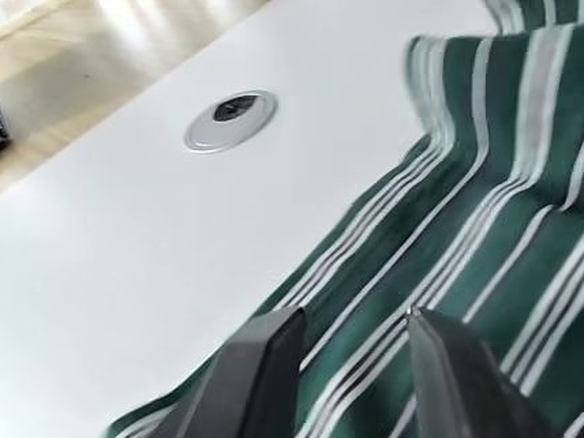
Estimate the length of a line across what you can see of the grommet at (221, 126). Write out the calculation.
Real size ≈ 6.1 cm
Edges: (184, 144), (275, 101)
Size in pixels = sqrt((275 - 184)^2 + (144 - 101)^2) = 101 px
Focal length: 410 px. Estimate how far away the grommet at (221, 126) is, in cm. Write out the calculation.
Distance from the camera = focal length * real size / size in pixels = 410 * 6.1 / 101 = 24.8 cm
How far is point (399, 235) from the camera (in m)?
0.154
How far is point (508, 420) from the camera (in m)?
0.062
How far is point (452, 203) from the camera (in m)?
0.156
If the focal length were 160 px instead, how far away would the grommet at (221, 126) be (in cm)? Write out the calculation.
Distance from the camera = focal length * real size / size in pixels = 160 * 6.1 / 101 = 9.7 cm
